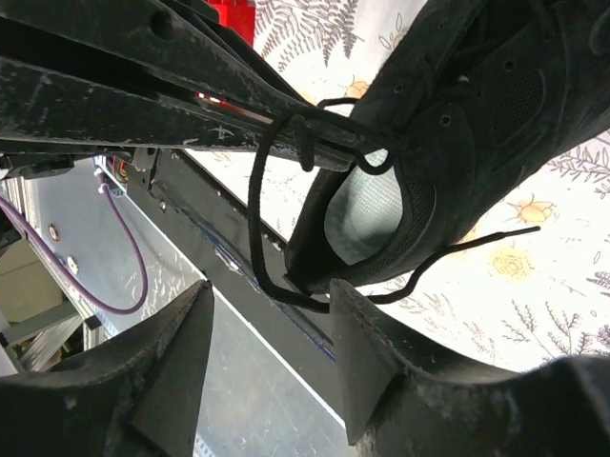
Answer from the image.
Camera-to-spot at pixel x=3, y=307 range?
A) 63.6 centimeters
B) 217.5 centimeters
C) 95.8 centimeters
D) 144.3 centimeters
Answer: B
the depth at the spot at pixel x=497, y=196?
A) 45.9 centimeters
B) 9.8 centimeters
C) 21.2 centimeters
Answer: C
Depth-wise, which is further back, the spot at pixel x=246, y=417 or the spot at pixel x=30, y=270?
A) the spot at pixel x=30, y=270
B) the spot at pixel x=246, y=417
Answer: A
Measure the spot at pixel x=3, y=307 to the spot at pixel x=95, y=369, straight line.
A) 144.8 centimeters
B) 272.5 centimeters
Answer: B
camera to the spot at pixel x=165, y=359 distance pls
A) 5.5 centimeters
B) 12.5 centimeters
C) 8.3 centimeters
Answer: C
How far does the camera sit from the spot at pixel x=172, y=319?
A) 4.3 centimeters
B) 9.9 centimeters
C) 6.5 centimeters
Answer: B
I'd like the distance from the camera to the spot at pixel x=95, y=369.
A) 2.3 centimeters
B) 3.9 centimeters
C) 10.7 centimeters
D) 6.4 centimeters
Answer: D
